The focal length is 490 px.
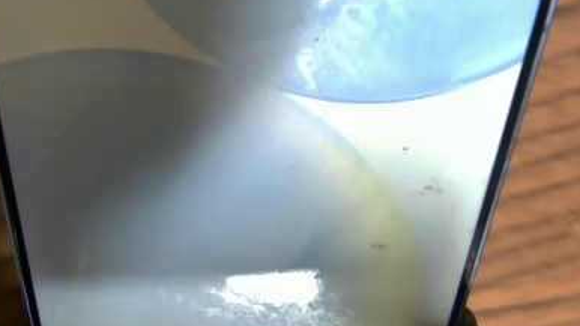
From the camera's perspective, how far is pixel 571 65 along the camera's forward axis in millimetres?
100

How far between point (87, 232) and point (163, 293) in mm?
16

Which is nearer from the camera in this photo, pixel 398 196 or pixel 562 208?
pixel 398 196

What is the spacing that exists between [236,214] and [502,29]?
44 millimetres

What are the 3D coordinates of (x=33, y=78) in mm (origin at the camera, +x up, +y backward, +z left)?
(11, -61, 34)

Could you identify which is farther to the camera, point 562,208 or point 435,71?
point 562,208

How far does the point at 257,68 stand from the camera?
6.5 centimetres

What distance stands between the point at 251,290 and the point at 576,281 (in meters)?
0.092

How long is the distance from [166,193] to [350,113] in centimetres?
2.9

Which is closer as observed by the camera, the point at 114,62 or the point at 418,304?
the point at 114,62

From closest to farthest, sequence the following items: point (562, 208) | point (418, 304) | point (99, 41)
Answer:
point (99, 41) → point (418, 304) → point (562, 208)

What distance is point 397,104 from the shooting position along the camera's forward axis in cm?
7.1

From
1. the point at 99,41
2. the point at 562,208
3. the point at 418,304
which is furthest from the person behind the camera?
the point at 562,208

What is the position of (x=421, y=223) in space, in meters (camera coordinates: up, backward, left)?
(-0.009, -0.079, -0.020)

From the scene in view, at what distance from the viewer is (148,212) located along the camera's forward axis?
2.80 inches

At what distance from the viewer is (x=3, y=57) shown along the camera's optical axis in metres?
0.059

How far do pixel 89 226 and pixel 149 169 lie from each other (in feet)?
0.044

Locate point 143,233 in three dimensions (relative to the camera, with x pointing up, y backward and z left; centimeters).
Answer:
(-1.1, -7.2, 2.2)

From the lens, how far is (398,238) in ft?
0.260

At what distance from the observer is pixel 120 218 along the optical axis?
0.071 m

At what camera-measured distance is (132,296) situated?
0.251 feet

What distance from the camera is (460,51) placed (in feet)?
0.227
